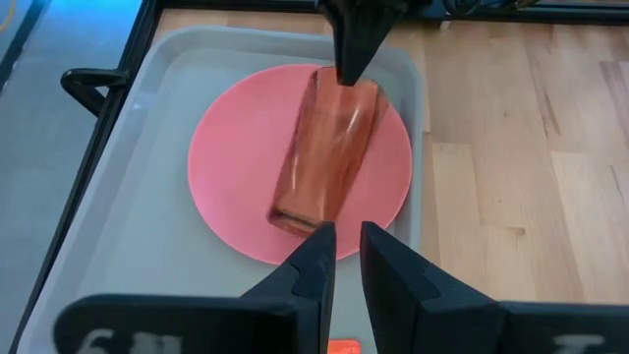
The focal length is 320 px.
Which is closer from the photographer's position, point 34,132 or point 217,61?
point 217,61

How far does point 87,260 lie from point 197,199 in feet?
0.41

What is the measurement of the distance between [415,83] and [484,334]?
1.305 feet

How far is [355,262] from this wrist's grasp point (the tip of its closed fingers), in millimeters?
233

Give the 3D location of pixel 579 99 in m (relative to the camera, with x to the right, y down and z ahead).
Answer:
(0.343, -0.106, 0.412)

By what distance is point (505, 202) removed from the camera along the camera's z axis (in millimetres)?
358

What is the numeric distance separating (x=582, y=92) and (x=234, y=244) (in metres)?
0.48

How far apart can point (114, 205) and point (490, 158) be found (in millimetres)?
437

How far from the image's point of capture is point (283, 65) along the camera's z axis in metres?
0.40

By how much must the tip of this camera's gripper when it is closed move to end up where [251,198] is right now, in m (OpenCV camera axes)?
(-0.082, 0.000, 0.237)

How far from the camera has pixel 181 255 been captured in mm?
332

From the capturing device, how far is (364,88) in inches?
12.57

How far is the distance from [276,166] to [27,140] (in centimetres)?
153.8

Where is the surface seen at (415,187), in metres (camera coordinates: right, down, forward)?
(0.105, 0.007, 0.341)

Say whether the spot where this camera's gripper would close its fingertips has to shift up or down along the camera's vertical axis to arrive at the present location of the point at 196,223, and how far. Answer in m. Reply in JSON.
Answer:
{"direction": "down", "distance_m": 0.028}

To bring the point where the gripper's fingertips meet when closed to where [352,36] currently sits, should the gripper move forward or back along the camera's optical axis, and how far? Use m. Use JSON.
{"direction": "forward", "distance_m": 0.174}

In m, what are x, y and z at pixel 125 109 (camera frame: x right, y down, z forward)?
(-0.227, -0.084, 0.374)

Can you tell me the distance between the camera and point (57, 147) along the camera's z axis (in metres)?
1.32

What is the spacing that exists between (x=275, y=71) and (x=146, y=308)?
1.306 feet

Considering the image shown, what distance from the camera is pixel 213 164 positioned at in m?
0.36

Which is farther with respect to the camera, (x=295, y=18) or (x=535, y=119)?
(x=295, y=18)

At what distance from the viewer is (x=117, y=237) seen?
337mm

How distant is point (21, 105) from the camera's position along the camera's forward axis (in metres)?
1.41

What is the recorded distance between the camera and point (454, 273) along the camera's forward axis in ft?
1.07

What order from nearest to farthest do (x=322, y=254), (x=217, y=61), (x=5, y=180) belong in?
(x=322, y=254)
(x=217, y=61)
(x=5, y=180)

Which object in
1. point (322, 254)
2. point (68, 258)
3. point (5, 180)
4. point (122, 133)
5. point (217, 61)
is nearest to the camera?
point (322, 254)

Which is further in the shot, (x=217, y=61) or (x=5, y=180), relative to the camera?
(x=5, y=180)
